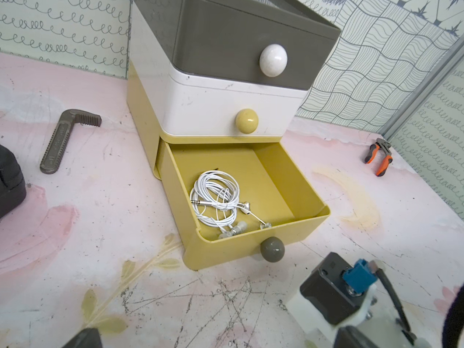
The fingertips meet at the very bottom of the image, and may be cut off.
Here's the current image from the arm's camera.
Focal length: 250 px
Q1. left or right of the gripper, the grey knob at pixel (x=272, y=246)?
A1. right

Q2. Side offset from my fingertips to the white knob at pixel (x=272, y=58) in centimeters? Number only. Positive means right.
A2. 5.6

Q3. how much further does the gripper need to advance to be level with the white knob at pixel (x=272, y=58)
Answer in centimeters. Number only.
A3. 22.5

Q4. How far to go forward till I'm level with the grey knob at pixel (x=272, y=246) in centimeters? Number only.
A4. 17.5

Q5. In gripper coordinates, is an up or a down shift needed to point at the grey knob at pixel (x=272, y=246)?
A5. down

